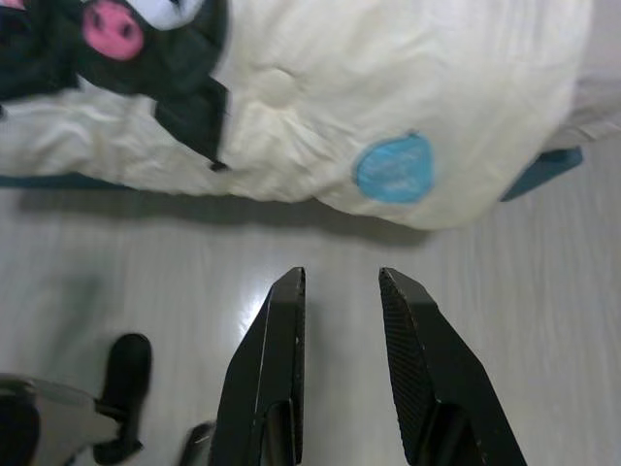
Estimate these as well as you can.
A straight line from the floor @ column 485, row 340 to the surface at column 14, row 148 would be 72.7 cm long.
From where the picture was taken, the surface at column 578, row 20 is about 34.1 cm away.
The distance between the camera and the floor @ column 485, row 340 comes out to 69.6 cm.
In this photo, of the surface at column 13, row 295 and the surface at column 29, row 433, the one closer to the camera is the surface at column 29, row 433.
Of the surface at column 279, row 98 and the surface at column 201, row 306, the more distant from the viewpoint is the surface at column 201, row 306.
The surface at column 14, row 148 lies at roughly 37.6 cm from the camera.
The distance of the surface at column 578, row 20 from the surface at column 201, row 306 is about 60.6 cm.
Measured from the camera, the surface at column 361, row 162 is 38.3 cm away.
